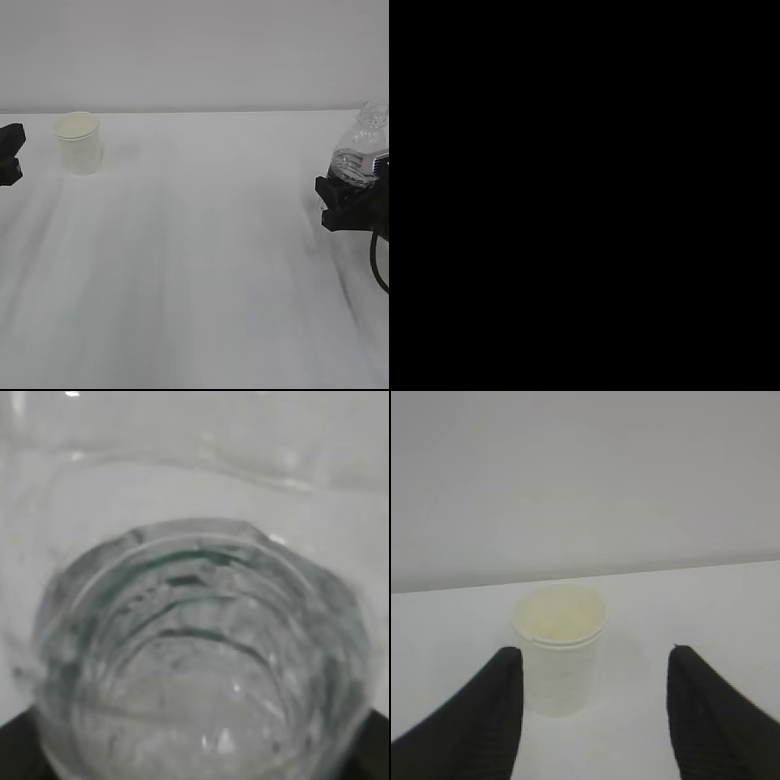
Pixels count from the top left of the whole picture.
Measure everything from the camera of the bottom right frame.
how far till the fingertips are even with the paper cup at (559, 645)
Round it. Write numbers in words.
Fifteen centimetres.
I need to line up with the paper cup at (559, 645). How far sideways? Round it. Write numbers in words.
Left: two centimetres.
